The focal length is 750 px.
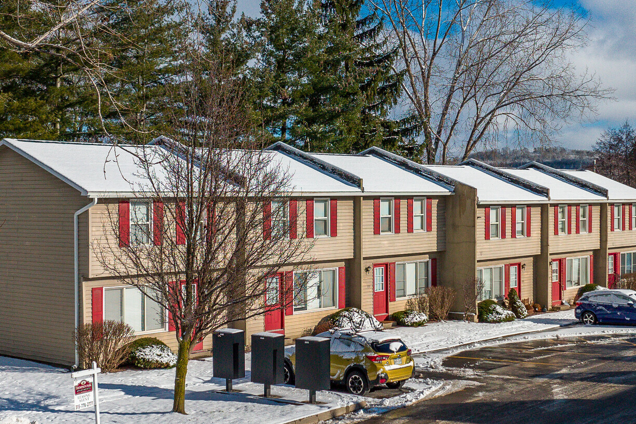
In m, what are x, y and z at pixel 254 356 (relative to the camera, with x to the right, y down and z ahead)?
(-1.62, 3.70, 18.95)

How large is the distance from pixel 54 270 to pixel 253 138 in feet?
26.0

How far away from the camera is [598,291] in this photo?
36.1 meters

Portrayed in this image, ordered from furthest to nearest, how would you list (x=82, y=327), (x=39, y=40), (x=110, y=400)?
(x=82, y=327) > (x=110, y=400) > (x=39, y=40)

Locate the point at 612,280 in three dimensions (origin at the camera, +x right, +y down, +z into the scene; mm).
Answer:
(17369, 4067, 45497)

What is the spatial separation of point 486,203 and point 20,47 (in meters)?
31.1

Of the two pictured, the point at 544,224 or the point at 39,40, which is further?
the point at 544,224

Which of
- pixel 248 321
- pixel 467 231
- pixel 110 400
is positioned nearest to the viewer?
pixel 110 400

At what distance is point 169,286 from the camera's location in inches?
670

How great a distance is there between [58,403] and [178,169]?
6.44m

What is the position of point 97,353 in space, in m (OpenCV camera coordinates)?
(-6.46, 4.14, 21.44)

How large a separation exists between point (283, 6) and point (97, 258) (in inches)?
1142

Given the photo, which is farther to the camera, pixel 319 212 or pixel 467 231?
pixel 467 231

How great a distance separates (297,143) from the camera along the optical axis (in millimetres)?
48563

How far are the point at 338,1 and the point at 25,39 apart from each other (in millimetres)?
47254

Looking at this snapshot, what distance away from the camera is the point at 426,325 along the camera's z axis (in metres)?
32.8

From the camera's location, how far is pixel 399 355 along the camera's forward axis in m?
20.1

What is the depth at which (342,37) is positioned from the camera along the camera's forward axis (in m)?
51.3

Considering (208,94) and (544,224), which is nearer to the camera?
(208,94)

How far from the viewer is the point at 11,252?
24.2m

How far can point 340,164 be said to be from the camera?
3497 centimetres

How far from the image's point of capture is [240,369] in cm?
1903

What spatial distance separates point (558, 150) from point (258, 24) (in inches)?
935
